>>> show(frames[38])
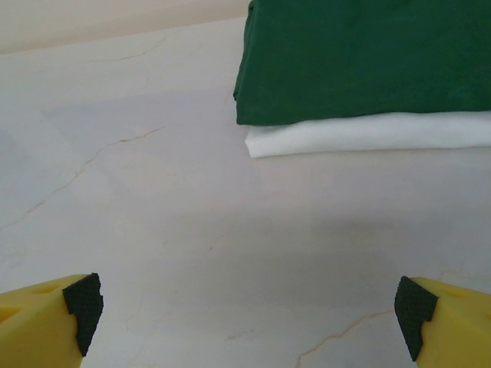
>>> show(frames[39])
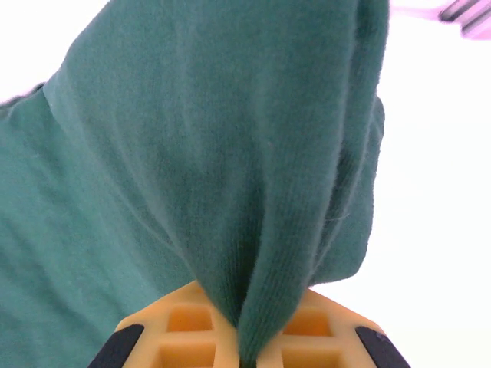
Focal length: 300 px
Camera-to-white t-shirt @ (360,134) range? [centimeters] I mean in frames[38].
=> about 24.3 centimeters
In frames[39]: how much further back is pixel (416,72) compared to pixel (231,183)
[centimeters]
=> about 24.8 centimeters
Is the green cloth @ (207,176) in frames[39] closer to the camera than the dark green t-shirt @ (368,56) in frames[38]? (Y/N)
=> Y
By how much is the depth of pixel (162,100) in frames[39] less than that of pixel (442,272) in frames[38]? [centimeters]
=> 10.0 centimeters
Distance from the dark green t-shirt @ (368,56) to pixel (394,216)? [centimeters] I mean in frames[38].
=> about 14.5 centimeters
